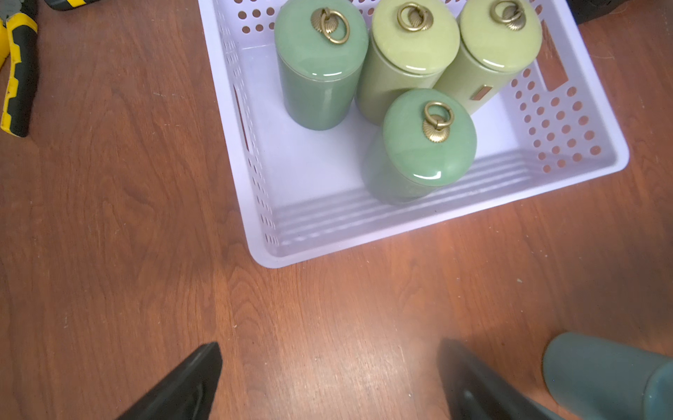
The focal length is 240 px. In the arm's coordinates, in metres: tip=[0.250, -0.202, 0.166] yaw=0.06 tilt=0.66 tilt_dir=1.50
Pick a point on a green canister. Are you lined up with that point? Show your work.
Green canister: pixel (421, 151)
Where the gripper would land if lowered vertically: (316, 296)
Gap right in the image ≈ 0.076 m
Gap up in the image ≈ 0.111 m
Image right, in the arm's axes = (cos(yaw), sin(yaw)) = (cos(0.06), sin(0.06)) = (0.998, 0.060)
Image up, in the arm's axes = (-sin(yaw), cos(yaw)) = (-0.060, 0.998)
Move = gap right × image right + gap up × image up = 0.076 × (0.998, 0.060) + 0.111 × (-0.060, 0.998) = (0.069, 0.115) m
New position = tip + move = (0.250, -0.202) + (0.069, 0.115) = (0.319, -0.087) m
Length of the move = √(0.069² + 0.115²) = 0.134 m
Lined up (within 0.02 m)? 0.134 ≥ 0.02, so no
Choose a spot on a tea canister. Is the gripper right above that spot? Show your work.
Tea canister: pixel (321, 28)
Where the gripper would land if lowered vertically: (316, 296)
Gap right in the image ≈ -0.003 m
Gap up in the image ≈ 0.202 m
Image right, in the arm's axes = (cos(yaw), sin(yaw)) = (cos(0.06), sin(0.06)) = (0.998, 0.060)
Image up, in the arm's axes = (-sin(yaw), cos(yaw)) = (-0.060, 0.998)
Move = gap right × image right + gap up × image up = -0.003 × (0.998, 0.060) + 0.202 × (-0.060, 0.998) = (-0.015, 0.201) m
New position = tip + move = (0.250, -0.202) + (-0.015, 0.201) = (0.235, -0.001) m
Length of the move = √((-0.015)² + 0.201²) = 0.202 m
Lined up (within 0.02 m)? 0.202 ≥ 0.02, so no
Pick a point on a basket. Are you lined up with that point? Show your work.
Basket: pixel (550, 137)
Where the gripper would land if lowered vertically: (316, 296)
Gap right in the image ≈ 0.256 m
Gap up in the image ≈ 0.161 m
Image right, in the arm's axes = (cos(yaw), sin(yaw)) = (cos(0.06), sin(0.06)) = (0.998, 0.060)
Image up, in the arm's axes = (-sin(yaw), cos(yaw)) = (-0.060, 0.998)
Move = gap right × image right + gap up × image up = 0.256 × (0.998, 0.060) + 0.161 × (-0.060, 0.998) = (0.246, 0.176) m
New position = tip + move = (0.250, -0.202) + (0.246, 0.176) = (0.496, -0.026) m
Length of the move = √(0.246² + 0.176²) = 0.302 m
Lined up (within 0.02 m)? 0.302 ≥ 0.02, so no
